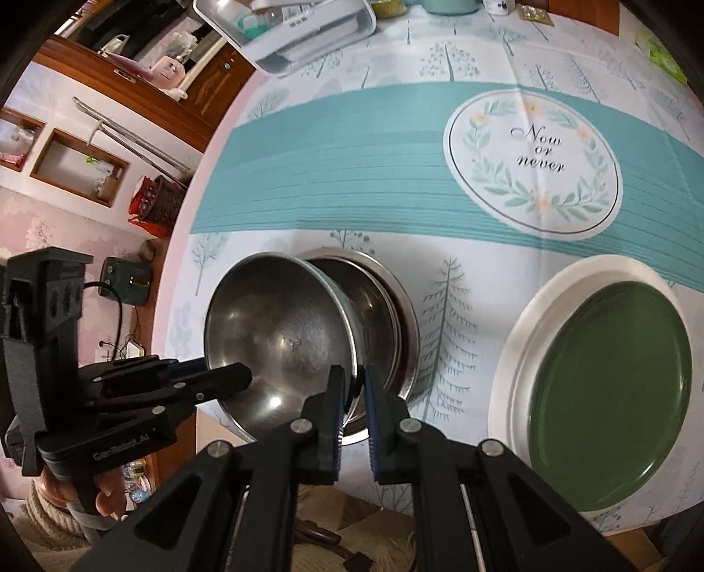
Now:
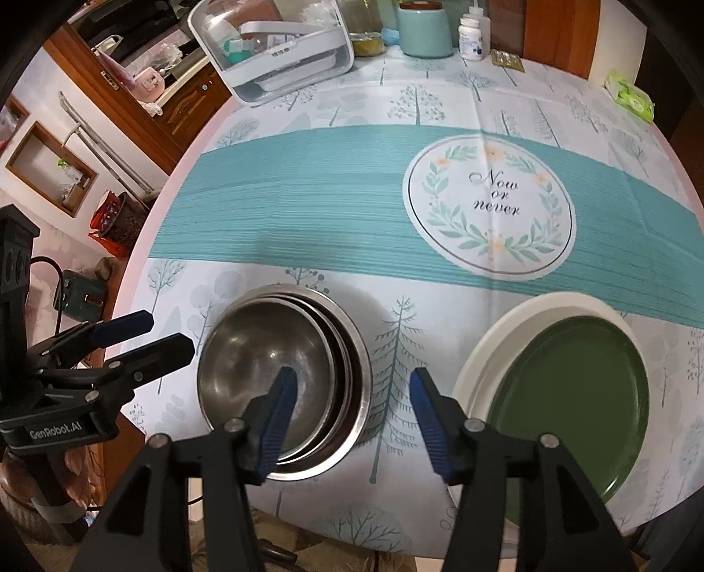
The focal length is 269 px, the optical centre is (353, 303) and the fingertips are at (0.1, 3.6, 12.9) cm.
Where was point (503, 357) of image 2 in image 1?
[551, 323]
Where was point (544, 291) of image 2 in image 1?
[593, 253]
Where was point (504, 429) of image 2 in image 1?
[549, 402]
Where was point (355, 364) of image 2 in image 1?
[403, 326]
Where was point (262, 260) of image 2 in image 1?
[306, 225]
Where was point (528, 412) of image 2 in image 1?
[573, 386]
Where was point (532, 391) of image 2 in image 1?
[577, 362]
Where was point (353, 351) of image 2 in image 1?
[401, 313]
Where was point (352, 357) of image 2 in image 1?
[401, 318]
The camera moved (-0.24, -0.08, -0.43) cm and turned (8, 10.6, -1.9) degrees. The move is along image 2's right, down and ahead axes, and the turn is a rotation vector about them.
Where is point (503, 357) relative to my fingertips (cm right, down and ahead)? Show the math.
In image 1: (551, 323)
Lens distortion: too large to triangulate
Depth by eye ≈ 18.8 cm
Right of the camera ≈ 12.0 cm
Down from the camera ≈ 4.3 cm
Offset = (right, down, depth) − fingertips = (12.0, 4.3, 18.8) − (0.1, 3.6, 12.9) = (11.9, 0.7, 5.9) cm
Between the fingers? no
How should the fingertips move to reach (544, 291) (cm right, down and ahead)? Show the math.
In image 1: (593, 253)
Lens distortion: too large to triangulate
Depth by eye ≈ 20.2 cm
Right of the camera ≈ 17.6 cm
Down from the camera ≈ -1.0 cm
Offset = (right, down, depth) − fingertips = (17.6, -1.0, 20.2) − (0.1, 3.6, 12.9) = (17.5, -4.6, 7.3) cm
Between the fingers? no
